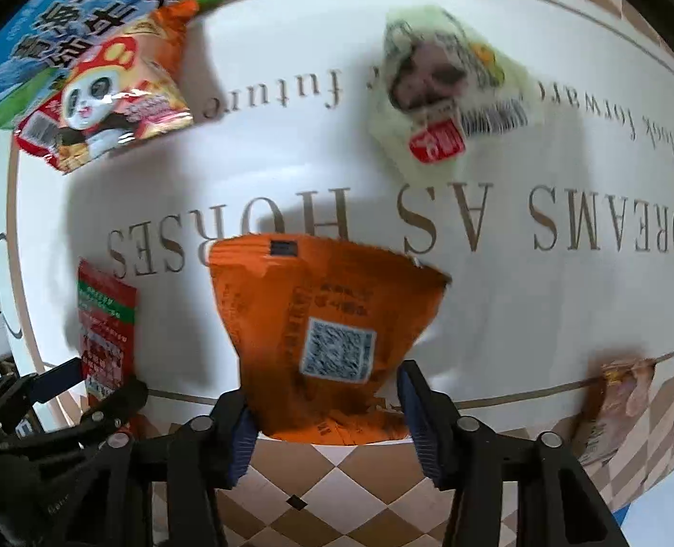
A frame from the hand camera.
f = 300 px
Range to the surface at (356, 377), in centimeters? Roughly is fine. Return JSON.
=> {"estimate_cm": 9}
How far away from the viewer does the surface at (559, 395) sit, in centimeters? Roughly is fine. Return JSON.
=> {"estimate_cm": 12}
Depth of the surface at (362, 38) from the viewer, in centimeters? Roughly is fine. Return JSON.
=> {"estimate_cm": 10}
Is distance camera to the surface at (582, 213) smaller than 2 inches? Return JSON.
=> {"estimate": false}
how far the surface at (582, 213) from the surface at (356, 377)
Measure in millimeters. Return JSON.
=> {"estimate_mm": 125}
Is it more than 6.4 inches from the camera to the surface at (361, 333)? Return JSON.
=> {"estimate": false}
